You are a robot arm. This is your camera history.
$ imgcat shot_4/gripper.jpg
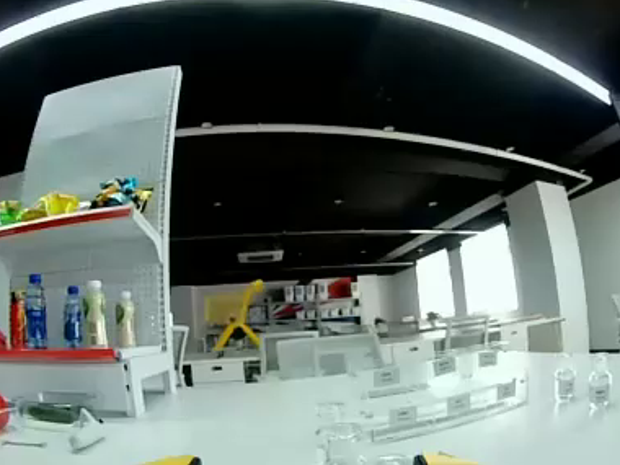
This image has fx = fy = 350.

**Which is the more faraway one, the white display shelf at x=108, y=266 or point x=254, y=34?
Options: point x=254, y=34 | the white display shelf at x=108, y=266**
point x=254, y=34

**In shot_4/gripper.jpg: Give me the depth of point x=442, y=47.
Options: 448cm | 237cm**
237cm

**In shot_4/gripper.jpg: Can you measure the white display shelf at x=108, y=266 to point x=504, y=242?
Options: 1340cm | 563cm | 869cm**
563cm

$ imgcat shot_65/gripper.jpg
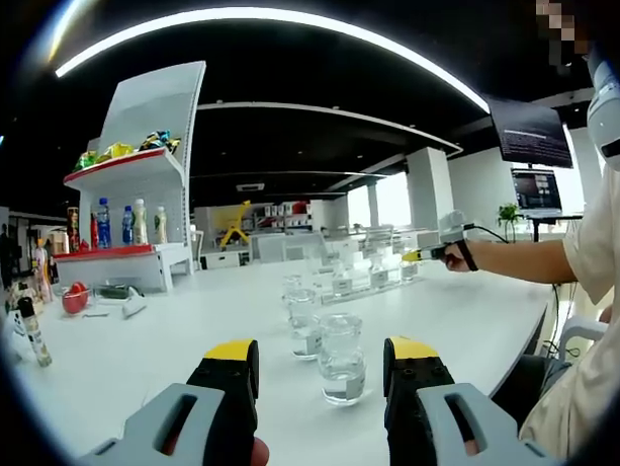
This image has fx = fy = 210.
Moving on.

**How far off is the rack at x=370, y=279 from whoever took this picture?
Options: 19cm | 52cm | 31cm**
52cm

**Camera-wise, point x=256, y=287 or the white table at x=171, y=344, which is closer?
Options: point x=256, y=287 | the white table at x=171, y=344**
the white table at x=171, y=344

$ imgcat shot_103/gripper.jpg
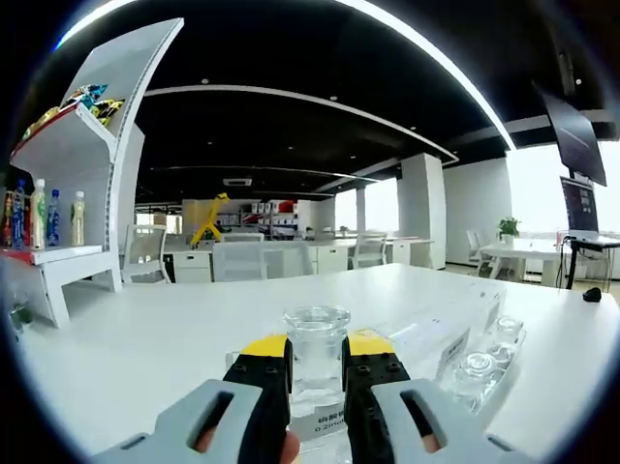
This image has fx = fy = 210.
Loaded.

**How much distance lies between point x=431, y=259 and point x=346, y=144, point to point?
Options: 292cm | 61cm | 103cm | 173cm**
292cm

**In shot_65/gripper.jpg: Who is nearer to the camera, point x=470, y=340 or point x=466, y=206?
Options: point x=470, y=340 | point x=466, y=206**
point x=470, y=340

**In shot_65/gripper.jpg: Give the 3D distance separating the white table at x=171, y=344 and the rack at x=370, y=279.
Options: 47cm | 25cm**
47cm

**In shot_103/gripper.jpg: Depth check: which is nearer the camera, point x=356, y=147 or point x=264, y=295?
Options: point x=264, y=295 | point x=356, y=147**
point x=264, y=295

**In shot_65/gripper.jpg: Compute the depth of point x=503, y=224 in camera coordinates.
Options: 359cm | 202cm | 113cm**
202cm

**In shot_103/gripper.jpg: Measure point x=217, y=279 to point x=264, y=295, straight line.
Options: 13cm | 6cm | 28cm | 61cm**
28cm

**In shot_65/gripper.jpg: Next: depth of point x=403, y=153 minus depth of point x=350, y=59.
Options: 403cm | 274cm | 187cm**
274cm

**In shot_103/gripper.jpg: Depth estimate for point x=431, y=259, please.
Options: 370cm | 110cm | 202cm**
370cm

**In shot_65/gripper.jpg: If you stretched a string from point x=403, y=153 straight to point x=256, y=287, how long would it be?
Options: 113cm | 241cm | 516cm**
516cm

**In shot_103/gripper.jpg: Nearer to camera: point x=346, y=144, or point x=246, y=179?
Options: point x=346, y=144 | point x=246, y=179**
point x=346, y=144

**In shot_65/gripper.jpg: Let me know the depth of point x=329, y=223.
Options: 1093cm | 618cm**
618cm

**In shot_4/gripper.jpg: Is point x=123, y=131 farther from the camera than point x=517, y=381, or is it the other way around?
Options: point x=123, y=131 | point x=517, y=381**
point x=123, y=131

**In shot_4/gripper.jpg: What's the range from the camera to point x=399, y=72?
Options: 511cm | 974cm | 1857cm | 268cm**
268cm

